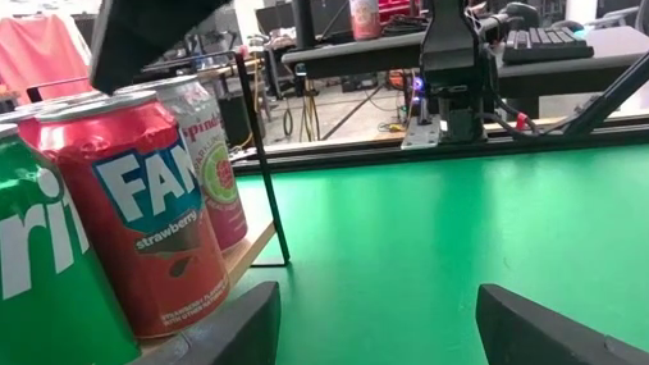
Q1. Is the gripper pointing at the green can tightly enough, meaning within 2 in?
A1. Nope

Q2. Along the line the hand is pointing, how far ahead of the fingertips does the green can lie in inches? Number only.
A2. 0.9

